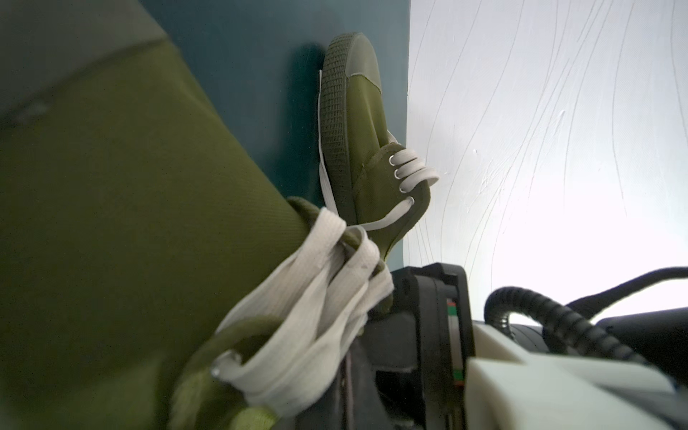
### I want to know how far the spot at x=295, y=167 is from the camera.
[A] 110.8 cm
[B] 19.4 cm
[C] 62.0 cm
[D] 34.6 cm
B

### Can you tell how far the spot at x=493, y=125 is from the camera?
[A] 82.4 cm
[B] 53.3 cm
B

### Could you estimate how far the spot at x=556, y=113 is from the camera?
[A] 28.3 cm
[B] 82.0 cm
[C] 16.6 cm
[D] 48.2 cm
D

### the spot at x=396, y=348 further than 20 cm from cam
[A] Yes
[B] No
B

